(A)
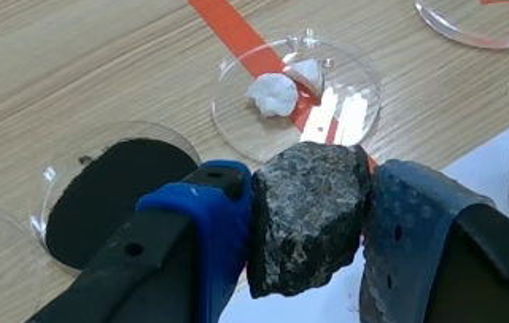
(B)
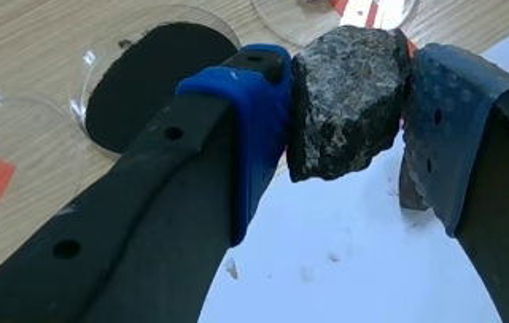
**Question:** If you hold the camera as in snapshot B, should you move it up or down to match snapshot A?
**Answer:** up

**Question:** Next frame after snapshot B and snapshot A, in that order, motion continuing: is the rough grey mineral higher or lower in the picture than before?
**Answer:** lower

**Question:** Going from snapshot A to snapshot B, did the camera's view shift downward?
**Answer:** yes

